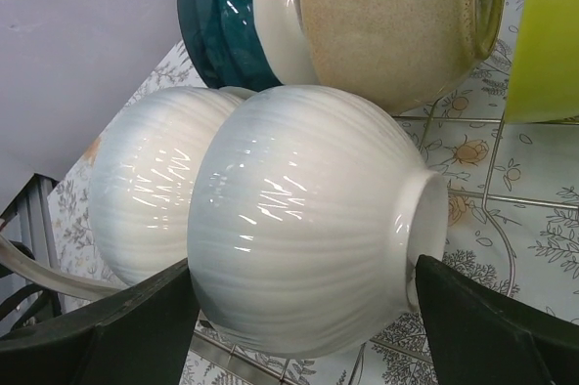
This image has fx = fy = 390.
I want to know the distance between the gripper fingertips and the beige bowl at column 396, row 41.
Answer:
99 millimetres
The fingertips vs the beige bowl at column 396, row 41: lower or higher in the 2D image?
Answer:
Lower
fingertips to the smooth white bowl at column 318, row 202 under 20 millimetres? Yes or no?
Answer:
No
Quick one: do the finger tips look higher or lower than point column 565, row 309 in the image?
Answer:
Higher
